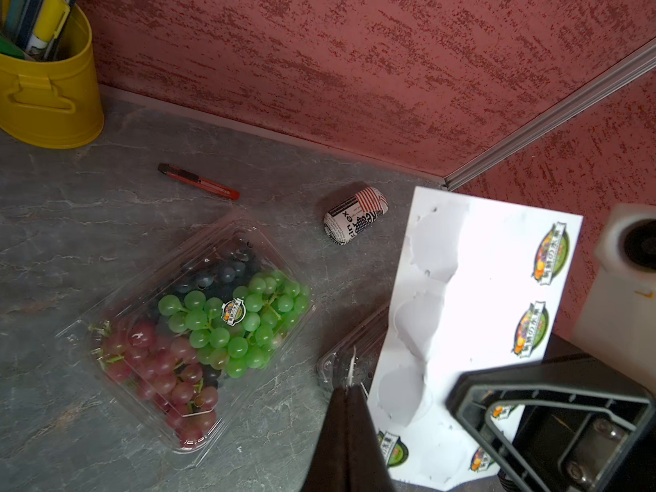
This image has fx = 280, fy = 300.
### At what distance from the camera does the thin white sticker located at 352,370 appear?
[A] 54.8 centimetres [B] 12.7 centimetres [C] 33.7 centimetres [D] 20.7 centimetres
[C]

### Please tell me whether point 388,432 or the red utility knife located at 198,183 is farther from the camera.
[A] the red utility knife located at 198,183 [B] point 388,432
[A]

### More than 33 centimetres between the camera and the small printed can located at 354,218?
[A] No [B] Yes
[B]

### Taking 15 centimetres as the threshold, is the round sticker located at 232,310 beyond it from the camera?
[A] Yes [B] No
[A]

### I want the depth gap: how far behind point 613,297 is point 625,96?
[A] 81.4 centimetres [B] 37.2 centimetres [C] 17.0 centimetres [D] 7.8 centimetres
[B]

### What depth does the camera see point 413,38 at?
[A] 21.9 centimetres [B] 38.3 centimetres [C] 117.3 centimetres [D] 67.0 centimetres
[B]

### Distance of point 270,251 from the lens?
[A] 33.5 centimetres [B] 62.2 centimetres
[A]

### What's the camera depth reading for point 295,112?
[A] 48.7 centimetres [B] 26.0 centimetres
[A]

